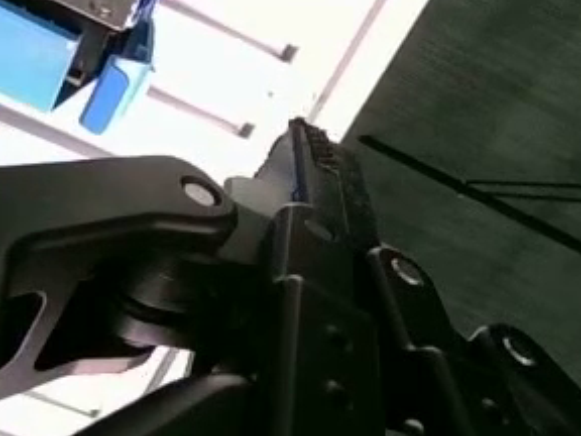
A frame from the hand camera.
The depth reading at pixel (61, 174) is 4.0 inches.
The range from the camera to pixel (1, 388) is 3.7 inches.
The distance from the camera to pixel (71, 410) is 17.4 inches.
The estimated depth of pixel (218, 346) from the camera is 4.4 inches.
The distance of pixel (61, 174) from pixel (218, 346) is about 1.3 inches.
